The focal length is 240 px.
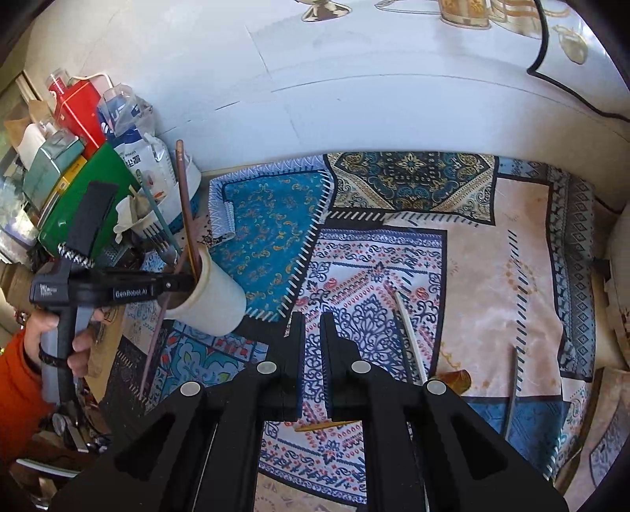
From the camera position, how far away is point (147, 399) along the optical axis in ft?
0.92

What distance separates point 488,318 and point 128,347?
1.867ft

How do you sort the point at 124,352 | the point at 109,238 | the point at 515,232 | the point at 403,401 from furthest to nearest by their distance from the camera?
the point at 109,238 → the point at 124,352 → the point at 515,232 → the point at 403,401

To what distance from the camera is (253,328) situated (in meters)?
0.29

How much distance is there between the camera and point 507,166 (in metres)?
0.22

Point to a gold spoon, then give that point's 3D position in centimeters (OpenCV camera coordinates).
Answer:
(457, 380), at (14.0, 11.3, 17.6)

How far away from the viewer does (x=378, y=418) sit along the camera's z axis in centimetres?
5.4

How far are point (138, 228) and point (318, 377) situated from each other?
15.37 inches

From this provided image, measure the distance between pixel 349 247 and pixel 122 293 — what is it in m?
0.26

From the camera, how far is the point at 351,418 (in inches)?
2.66

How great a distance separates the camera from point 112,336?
15.14 inches

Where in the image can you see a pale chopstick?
(411, 339)

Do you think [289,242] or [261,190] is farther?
[261,190]

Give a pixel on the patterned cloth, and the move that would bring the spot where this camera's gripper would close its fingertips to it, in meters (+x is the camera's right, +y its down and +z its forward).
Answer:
(492, 252), offset (0.224, -0.046, 0.104)

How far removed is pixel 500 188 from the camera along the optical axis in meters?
0.24

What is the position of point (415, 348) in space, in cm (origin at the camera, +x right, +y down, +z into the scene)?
(10.8, 8.8, 21.5)

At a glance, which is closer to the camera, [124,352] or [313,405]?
[313,405]

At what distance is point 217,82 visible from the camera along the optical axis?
27.0cm

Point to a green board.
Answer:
(83,197)

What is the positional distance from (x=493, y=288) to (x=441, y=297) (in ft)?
0.22

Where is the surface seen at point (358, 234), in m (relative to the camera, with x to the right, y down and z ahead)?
(0.066, -0.035, 0.316)

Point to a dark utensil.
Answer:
(512, 390)
